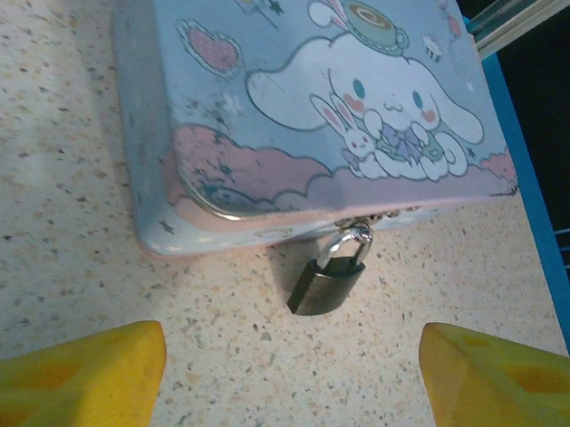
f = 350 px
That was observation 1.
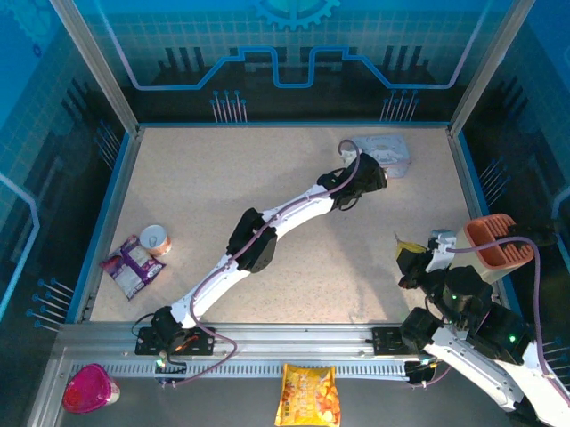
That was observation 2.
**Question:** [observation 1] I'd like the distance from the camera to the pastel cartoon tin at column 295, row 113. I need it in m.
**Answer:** 0.109

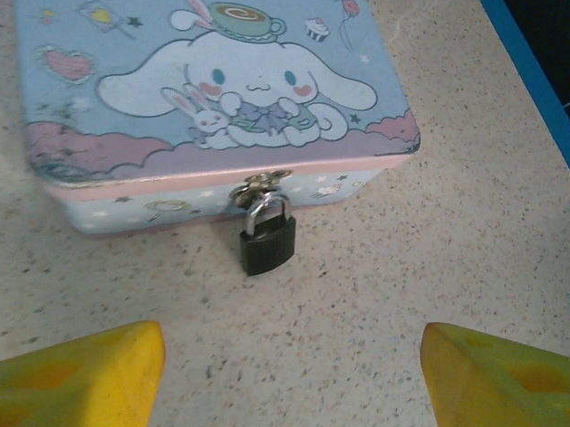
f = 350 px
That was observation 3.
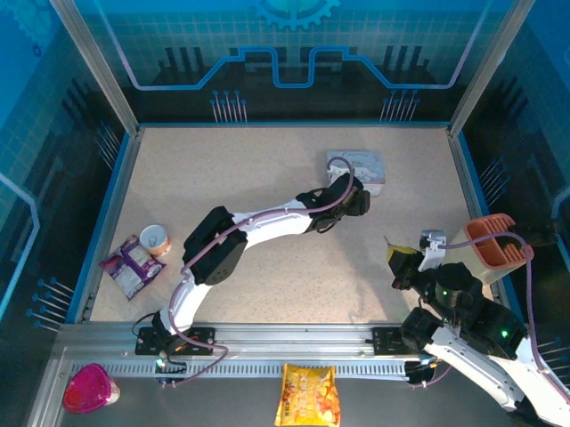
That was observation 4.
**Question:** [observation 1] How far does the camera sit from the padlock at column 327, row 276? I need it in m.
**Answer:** 0.158

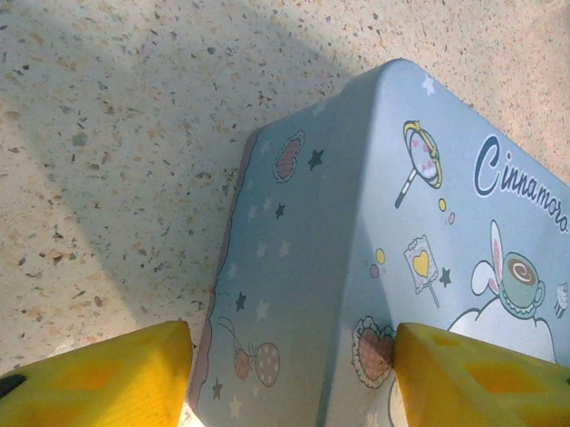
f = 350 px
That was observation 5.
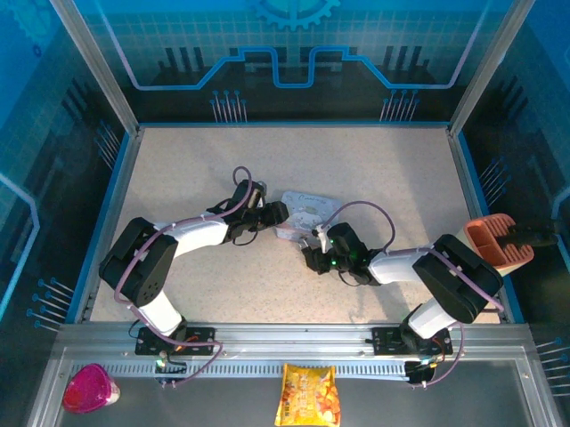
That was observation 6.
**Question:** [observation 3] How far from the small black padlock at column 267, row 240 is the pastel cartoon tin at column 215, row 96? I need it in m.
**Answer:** 0.077

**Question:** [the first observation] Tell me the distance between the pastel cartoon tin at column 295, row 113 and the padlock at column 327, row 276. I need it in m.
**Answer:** 0.078

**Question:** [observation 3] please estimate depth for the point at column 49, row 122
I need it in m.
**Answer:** 0.122

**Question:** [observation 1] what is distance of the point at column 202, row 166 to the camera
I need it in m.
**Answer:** 0.087

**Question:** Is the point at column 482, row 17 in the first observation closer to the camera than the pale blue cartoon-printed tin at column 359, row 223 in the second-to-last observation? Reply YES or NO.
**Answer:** NO

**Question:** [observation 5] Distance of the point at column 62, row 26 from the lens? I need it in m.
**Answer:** 0.114

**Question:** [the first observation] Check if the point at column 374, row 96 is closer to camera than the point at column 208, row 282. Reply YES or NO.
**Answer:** YES

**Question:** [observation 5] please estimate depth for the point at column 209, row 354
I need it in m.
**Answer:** 0.126

